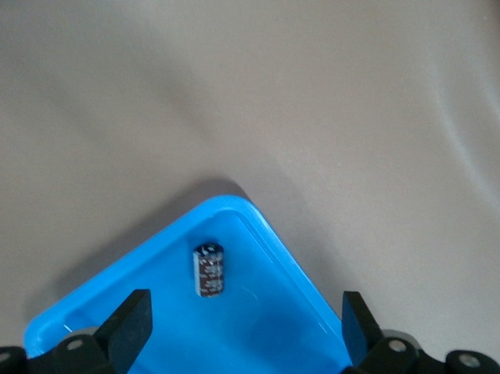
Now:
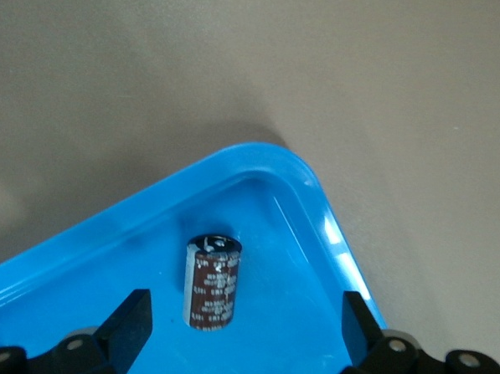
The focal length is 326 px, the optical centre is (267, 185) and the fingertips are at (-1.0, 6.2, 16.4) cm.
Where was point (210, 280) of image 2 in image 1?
[208, 269]
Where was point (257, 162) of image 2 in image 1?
[225, 205]
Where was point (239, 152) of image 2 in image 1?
[214, 201]
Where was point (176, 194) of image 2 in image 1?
[184, 229]
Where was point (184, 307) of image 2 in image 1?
[195, 286]
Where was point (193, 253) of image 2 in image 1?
[196, 256]
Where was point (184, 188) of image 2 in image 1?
[188, 225]
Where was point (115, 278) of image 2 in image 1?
[154, 276]
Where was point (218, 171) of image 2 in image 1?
[203, 213]
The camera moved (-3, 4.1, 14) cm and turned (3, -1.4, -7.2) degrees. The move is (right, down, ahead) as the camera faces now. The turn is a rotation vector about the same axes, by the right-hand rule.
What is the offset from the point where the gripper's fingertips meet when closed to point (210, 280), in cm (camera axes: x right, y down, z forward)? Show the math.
In image 1: (208, 269)
Lens distortion: small
With the camera's turn undone = (208, 269) rotated by (-3, 1.4, 7.2) degrees = (204, 279)
Parallax in x = 204 - 210 = -6 px, too small to triangulate
Estimated depth ≈ 16.9 cm
Right of the camera = (x - centre x) × depth / focal length = (210 - 267) × 16.9 / 326 = -3.0 cm
Down from the camera = (y - centre y) × depth / focal length = (280 - 185) × 16.9 / 326 = 4.9 cm
Offset = (right, down, depth) - fingertips = (-3.0, 4.9, 16.9) - (-1.0, 6.2, 16.4) = (-2.0, -1.3, 0.5) cm
Is that point where the fingertips would close? maybe
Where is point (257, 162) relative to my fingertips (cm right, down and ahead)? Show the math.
In image 1: (225, 205)
Lens distortion: small
With the camera's turn undone = (225, 205) rotated by (-3, 1.4, 7.2) degrees = (230, 217)
Parallax in y = 217 - 162 = 55 px
Pixels from centre = 217 - 185 = 32 px
Depth = (focal length × move down - pixels from centre × move ahead) / parallax = (326 × 4.1 - 32 × 14) / 55 = (1336.6 - 448) / 55 = 888.6 / 55 = 16.2 cm
Right of the camera = (x - centre x) × depth / focal length = (257 - 267) × 16.2 / 326 = -0.5 cm
Down from the camera = (y - centre y) × depth / focal length = (162 - 185) × 16.2 / 326 = -1.1 cm
Offset = (right, down, depth) - fingertips = (-0.5, -1.1, 16.2) - (-1.0, 6.2, 16.4) = (0.5, -7.3, -0.2) cm
Is that point where the fingertips would close? no
